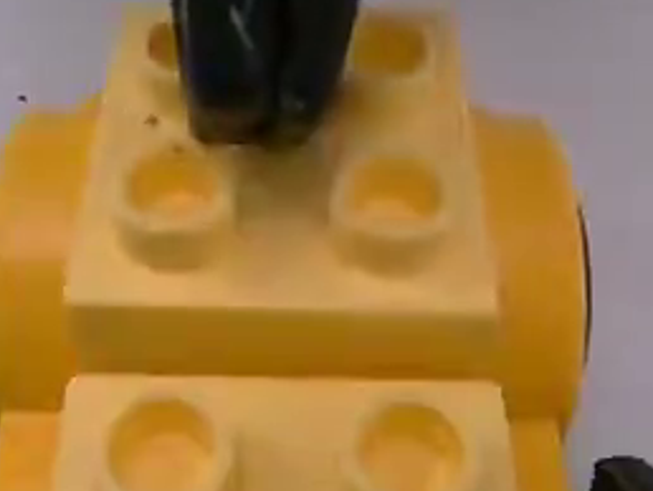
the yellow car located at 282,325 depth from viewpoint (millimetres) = 73
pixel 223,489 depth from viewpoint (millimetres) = 67
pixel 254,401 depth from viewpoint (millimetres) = 73
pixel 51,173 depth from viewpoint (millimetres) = 88
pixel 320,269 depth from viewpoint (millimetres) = 75
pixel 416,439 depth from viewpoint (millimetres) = 73
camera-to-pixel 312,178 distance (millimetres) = 79
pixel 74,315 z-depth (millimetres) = 73
